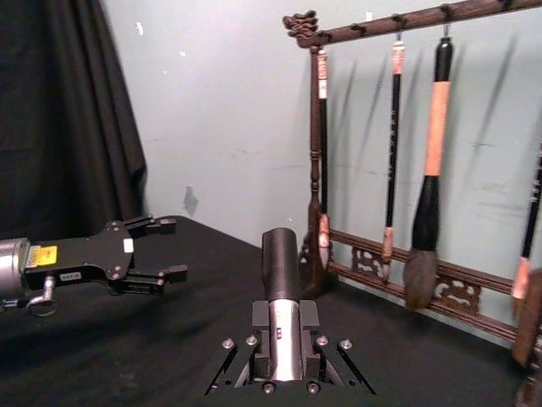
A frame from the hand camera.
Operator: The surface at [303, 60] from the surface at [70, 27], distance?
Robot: approximately 65.2 centimeters
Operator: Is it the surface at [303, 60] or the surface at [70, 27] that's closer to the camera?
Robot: the surface at [303, 60]
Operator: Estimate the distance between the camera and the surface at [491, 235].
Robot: approximately 35.6 centimeters
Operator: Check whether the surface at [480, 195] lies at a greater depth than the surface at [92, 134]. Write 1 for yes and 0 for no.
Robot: 0
